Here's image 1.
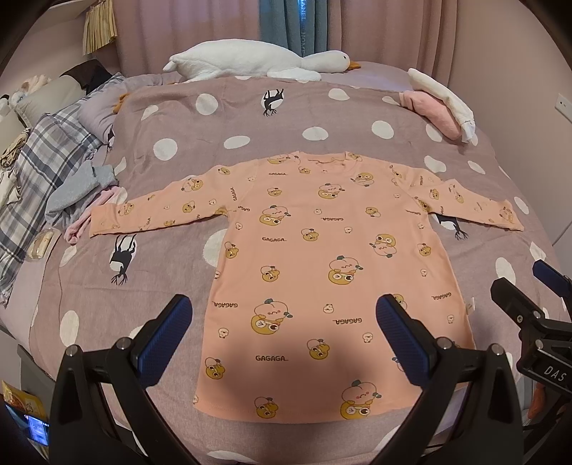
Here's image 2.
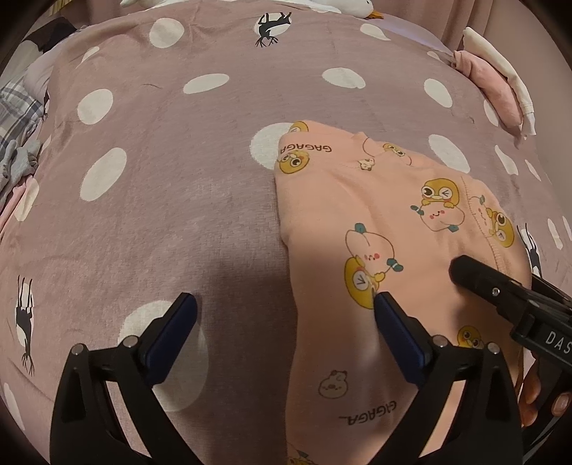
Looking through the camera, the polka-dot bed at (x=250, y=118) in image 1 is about 54.5 cm away.
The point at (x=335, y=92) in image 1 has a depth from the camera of 55.1 cm.
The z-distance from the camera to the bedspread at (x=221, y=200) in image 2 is 14.9 cm.
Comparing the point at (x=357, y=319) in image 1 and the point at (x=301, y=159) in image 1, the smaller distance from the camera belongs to the point at (x=357, y=319) in image 1.
